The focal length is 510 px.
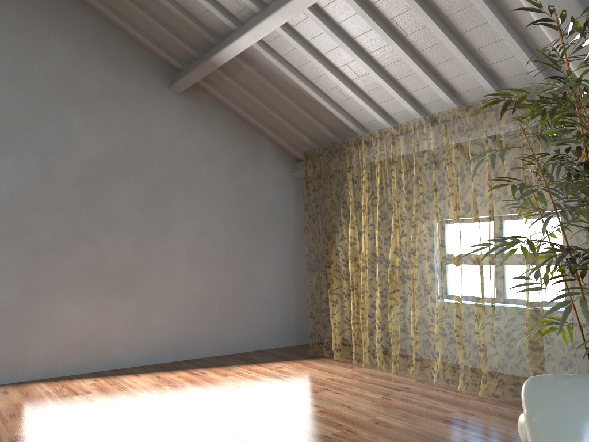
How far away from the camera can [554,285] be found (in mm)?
10828

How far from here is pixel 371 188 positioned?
52.0 ft

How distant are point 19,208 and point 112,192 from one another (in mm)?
942

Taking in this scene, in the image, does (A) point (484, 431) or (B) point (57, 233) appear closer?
(A) point (484, 431)

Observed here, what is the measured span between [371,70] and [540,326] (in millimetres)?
2914

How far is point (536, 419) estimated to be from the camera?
164cm

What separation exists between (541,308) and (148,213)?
43.5 ft

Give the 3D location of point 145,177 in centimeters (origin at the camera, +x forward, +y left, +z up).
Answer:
(592, 172, 50)

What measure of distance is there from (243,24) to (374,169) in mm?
11082

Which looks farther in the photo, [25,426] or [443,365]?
[443,365]

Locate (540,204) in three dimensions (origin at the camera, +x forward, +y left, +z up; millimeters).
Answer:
(10365, -5008, 333)

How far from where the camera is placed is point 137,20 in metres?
5.58

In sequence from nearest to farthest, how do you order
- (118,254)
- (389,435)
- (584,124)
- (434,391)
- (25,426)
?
(584,124), (389,435), (25,426), (434,391), (118,254)

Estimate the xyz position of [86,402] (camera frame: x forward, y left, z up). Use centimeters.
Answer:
(429, 175, -152)

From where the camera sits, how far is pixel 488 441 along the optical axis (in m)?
3.28

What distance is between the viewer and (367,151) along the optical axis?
15402 mm

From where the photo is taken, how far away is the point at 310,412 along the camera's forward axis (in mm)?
3938

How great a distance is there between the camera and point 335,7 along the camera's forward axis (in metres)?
4.34

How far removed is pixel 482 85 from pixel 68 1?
441 cm

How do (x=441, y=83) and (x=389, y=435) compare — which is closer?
(x=389, y=435)

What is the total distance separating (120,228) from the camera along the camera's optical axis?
570cm

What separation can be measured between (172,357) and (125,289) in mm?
991

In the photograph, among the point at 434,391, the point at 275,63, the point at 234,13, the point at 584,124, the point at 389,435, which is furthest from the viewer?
the point at 275,63
